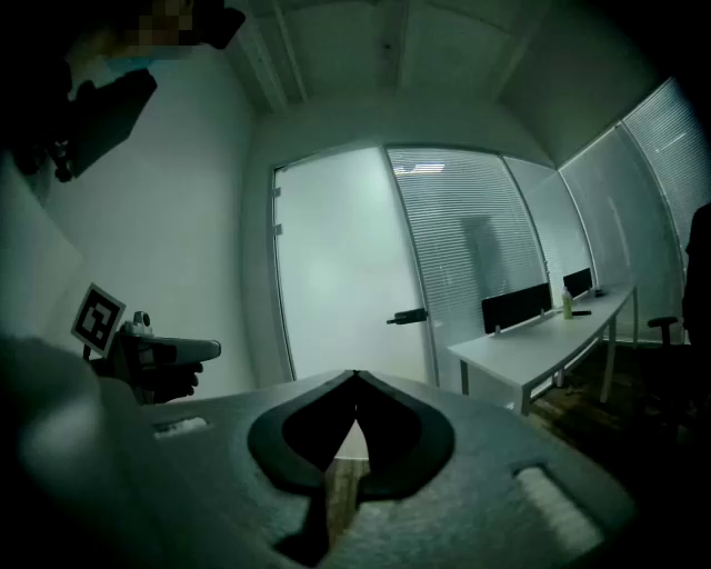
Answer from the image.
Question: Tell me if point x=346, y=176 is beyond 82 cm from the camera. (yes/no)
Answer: Yes

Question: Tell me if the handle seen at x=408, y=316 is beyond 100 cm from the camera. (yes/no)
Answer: No

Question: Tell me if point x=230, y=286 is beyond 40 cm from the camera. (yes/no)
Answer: Yes

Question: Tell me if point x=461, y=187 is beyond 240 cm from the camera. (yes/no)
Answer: No

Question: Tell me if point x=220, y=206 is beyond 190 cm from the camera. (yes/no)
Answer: No

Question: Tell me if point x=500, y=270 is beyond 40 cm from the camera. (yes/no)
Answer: Yes

